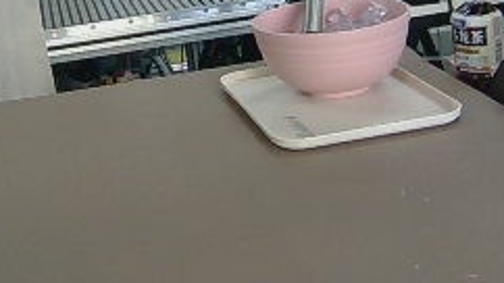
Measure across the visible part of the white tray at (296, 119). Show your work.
Physical span ≈ 25.1 cm
Edges: (244, 109), (459, 109)
Apparent span = 459 - 244 = 215 px
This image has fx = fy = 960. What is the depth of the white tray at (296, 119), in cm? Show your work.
Distance = focal length · physical span / apparent span = 960 · 25.1 / 215 = 112.1 cm
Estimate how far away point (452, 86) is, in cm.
118.4
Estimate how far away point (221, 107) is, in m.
1.231
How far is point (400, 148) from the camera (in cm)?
101.0
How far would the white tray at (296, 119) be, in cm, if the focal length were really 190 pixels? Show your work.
Distance = focal length · physical span / apparent span = 190 · 25.1 / 215 = 22.2 cm
